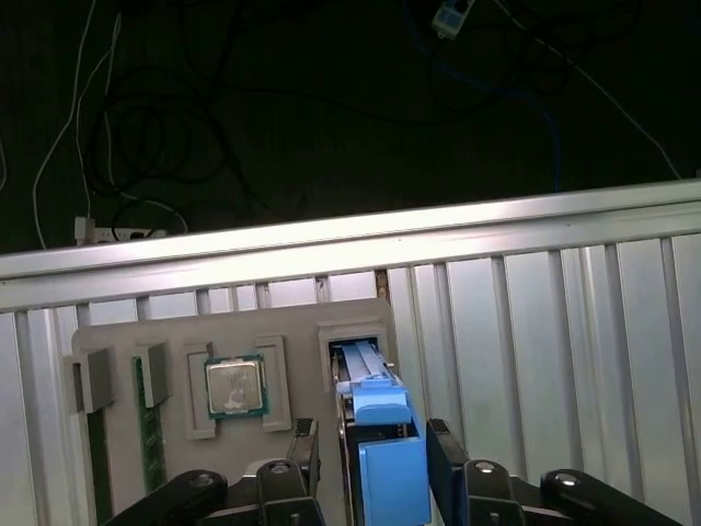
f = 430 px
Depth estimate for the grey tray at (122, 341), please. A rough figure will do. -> 28cm
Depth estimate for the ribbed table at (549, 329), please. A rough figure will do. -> 29cm
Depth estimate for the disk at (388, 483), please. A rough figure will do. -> 13cm
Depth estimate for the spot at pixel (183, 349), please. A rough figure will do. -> 27cm
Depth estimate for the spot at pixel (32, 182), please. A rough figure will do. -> 111cm
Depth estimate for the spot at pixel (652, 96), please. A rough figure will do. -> 116cm
